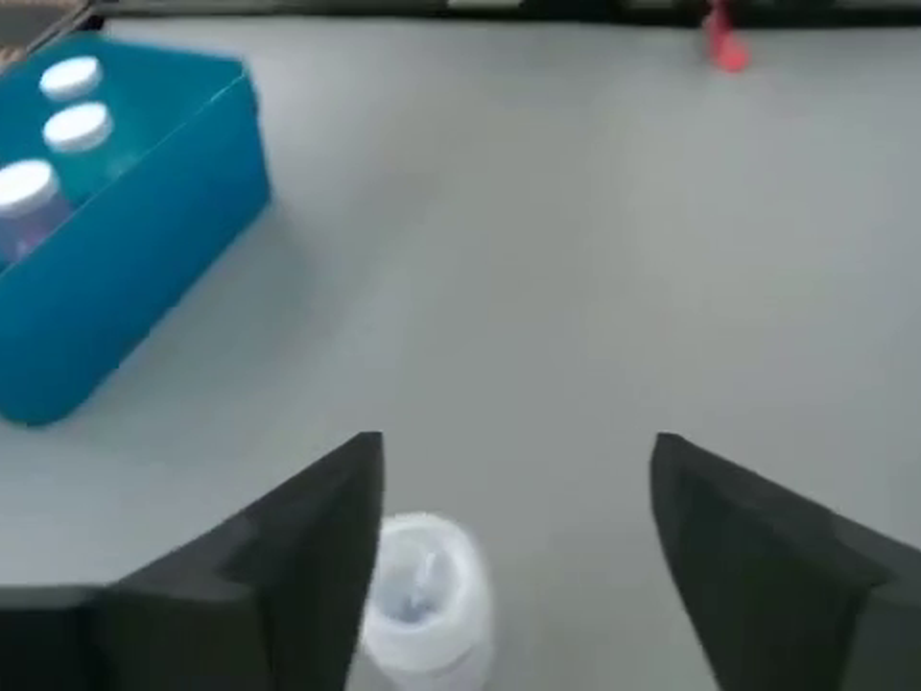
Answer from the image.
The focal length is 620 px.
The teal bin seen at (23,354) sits 21.5 centimeters from the gripper's fingertips.
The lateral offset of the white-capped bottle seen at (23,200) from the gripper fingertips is 18.8 centimeters to the left.
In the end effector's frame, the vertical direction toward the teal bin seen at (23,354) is down.
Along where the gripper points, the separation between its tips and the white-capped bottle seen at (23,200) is 15.7 centimeters.
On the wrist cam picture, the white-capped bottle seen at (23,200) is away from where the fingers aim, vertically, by 2.8 centimeters up.
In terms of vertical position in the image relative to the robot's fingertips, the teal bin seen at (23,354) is further up.
